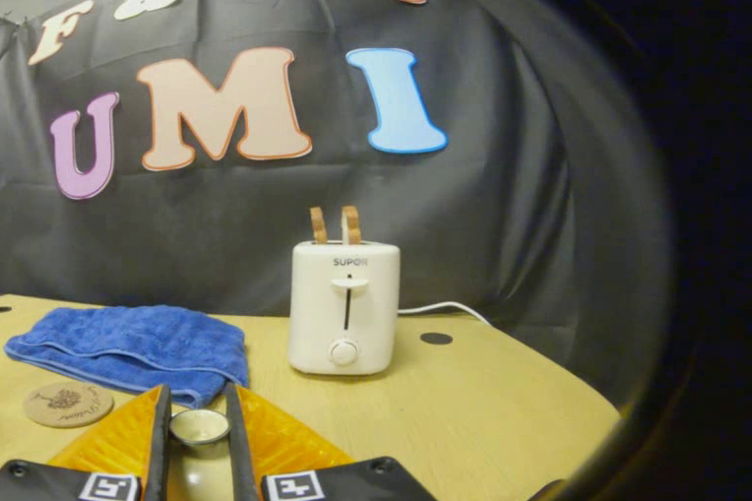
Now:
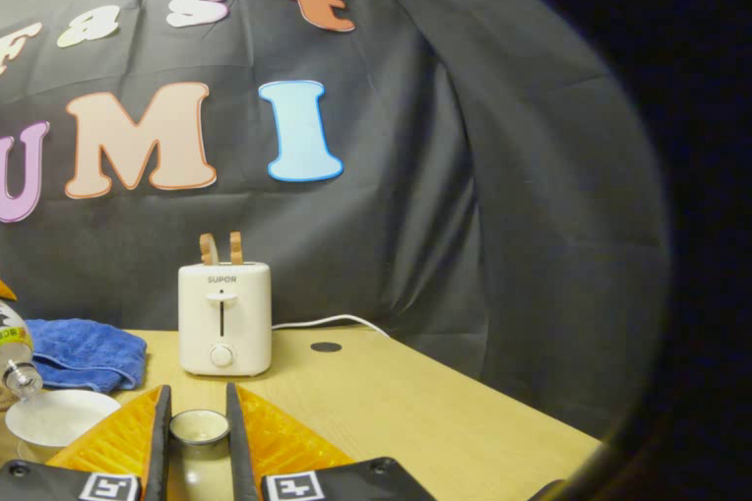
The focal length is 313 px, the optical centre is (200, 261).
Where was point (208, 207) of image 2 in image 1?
[304, 179]
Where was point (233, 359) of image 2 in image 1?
[357, 357]
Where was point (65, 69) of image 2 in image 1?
[128, 40]
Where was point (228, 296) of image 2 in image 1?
[359, 283]
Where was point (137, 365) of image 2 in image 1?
[241, 364]
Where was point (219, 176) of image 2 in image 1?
[316, 145]
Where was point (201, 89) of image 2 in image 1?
[285, 53]
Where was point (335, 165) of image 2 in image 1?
[439, 137]
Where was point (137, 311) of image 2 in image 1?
[225, 295]
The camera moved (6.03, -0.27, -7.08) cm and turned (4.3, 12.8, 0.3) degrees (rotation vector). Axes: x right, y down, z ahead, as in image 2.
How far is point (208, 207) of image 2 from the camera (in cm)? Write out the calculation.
Match in image 1: (304, 179)
Lens distortion: too large to triangulate
Depth ≈ 75.4 cm
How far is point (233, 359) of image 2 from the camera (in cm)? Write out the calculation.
Match in image 1: (357, 357)
Lens distortion: too large to triangulate
Depth ≈ 40.0 cm
